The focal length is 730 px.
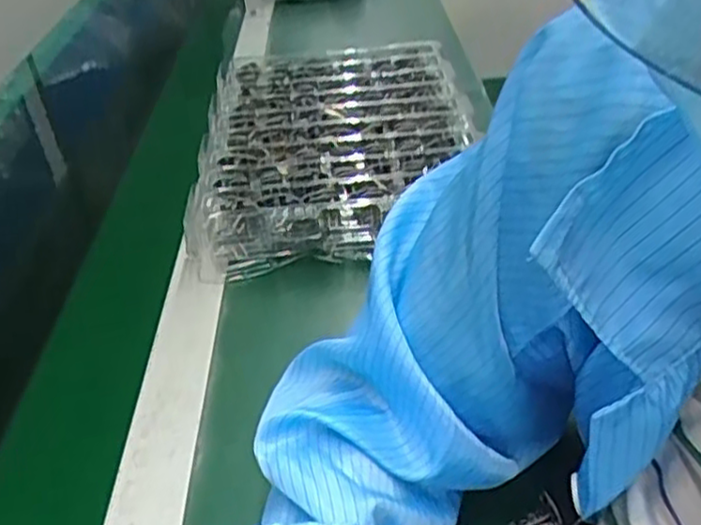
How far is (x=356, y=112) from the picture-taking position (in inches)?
30.63

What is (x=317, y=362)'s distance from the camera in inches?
16.86

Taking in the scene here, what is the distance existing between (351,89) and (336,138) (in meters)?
0.132

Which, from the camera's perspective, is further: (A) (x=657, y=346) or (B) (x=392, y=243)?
(B) (x=392, y=243)

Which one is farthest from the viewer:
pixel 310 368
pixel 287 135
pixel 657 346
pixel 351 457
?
pixel 287 135

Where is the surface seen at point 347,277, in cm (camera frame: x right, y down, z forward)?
(-0.2, 1.4, 64.4)

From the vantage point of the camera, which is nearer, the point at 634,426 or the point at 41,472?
the point at 634,426

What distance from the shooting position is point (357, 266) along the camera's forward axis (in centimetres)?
64.6

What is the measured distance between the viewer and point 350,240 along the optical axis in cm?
64.5

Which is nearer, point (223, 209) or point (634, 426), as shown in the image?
point (634, 426)

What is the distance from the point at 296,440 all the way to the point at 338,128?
17.21 inches

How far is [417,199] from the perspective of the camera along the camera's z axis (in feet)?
1.320

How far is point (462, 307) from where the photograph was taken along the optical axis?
33.1 cm

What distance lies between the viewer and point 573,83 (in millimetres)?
267

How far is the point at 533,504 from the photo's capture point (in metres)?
0.435

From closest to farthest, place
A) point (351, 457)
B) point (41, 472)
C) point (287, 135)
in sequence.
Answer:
point (351, 457), point (41, 472), point (287, 135)

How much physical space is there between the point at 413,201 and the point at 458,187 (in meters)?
0.061

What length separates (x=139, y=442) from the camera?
0.494 m

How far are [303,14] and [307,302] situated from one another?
70.3 centimetres

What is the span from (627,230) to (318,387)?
225 mm

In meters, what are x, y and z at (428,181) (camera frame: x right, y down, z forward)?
(0.043, -0.044, 0.402)

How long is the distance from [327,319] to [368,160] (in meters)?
0.172

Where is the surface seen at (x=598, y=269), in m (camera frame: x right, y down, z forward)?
(0.081, 0.002, 0.241)
